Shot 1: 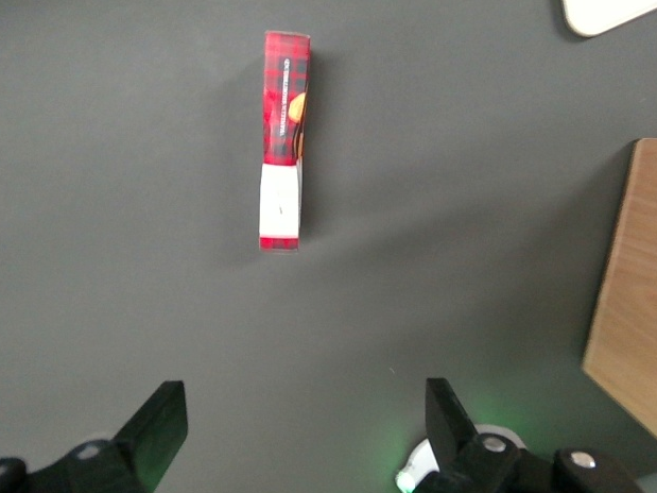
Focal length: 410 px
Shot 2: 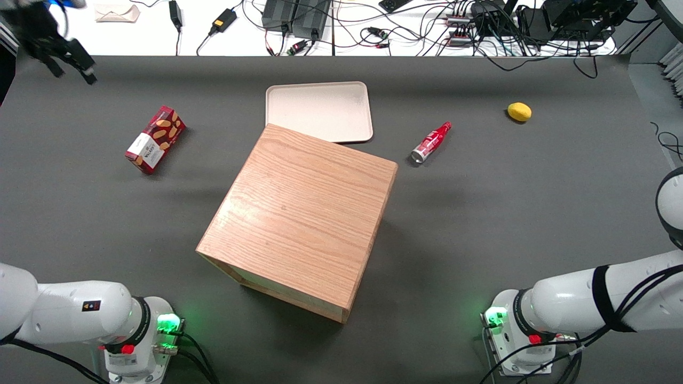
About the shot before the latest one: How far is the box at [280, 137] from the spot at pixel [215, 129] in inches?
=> 4.9 inches
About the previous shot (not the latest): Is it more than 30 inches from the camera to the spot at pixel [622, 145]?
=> nope
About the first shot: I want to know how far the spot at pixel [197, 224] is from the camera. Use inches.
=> 20.6 inches
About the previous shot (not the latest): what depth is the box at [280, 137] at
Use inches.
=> 15.8 inches
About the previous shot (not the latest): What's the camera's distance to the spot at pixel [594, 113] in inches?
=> 20.2 inches
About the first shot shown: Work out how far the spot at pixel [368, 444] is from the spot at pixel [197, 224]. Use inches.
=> 17.4 inches
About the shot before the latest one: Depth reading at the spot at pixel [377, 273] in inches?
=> 22.2 inches
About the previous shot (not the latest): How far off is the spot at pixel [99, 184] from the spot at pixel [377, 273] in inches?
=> 14.5 inches
